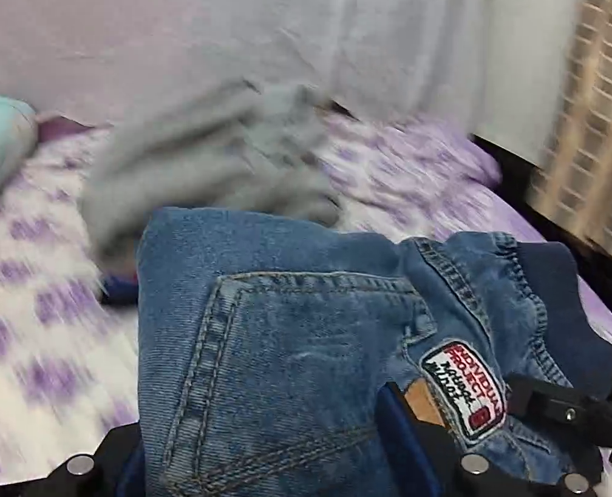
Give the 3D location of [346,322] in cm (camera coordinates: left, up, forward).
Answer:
(-1.4, -2.5, 12.8)

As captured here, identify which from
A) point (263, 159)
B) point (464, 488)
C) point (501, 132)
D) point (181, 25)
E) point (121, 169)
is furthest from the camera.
point (501, 132)

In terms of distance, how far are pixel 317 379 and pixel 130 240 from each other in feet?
0.727

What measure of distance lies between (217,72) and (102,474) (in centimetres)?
68.3

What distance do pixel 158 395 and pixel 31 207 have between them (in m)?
0.484

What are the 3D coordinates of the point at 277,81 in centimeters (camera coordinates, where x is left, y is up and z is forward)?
(4.8, 32.1, 66.2)

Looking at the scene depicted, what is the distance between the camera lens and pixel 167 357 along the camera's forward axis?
0.303 feet

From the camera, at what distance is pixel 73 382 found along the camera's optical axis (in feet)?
0.742

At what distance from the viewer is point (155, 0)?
52.3 cm

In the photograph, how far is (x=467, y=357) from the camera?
136mm

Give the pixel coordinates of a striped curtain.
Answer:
(608,82)

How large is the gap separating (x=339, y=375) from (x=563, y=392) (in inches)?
4.13

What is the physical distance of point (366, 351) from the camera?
0.411 feet

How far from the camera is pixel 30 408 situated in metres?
0.193

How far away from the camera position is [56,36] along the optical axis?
481 mm

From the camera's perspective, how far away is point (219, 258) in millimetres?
120

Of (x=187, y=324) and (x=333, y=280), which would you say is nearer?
(x=187, y=324)

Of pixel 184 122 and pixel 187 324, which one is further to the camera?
pixel 184 122
